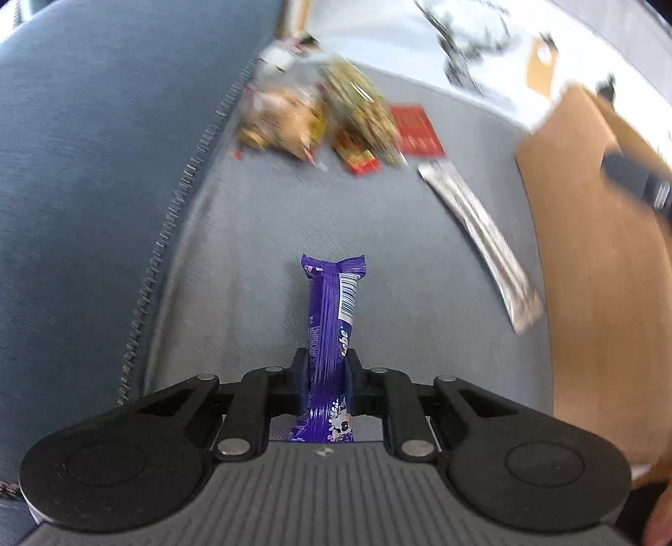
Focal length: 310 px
[request] The grey seat cover @ (251,251) or the silver wrapped bar @ (479,234), which one's closer?
[reply] The grey seat cover is closest.
[request] How far away from the viewer does the surface at (296,381) sit?
[reply] 9.9 centimeters, roughly.
[request] closest to cam between the red packet @ (415,130) and the purple snack bar @ (331,303)?
[reply] The purple snack bar is closest.
[request] What depth does the camera see the surface at (100,342) at?
[reply] It's 10.6 centimeters away.
[request] Depth of the surface at (510,84) from the viewer?
[reply] 36.8 centimeters.
[request] Which is nearer in depth, the surface at (240,136) or the surface at (576,399)?
[reply] Pretty sure it's the surface at (576,399).
